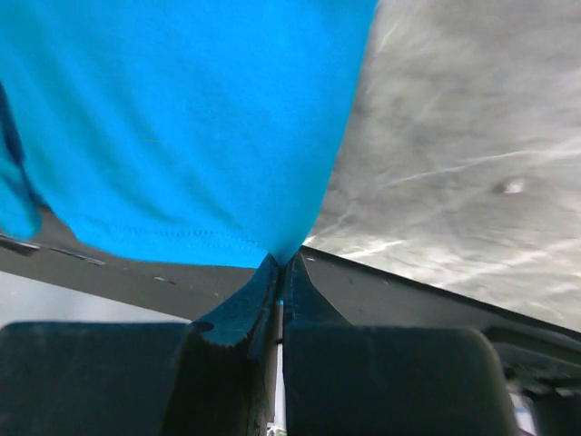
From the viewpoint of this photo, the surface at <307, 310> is 9 cm away.
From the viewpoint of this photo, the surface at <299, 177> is 13 cm away.
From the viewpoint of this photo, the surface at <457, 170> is 13 cm away.
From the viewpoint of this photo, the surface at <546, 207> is 13 cm away.
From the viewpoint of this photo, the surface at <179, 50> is 11 cm away.
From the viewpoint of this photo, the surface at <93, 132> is 13 cm away.
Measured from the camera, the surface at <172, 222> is 16 cm away.
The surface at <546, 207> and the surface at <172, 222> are 15 cm apart.
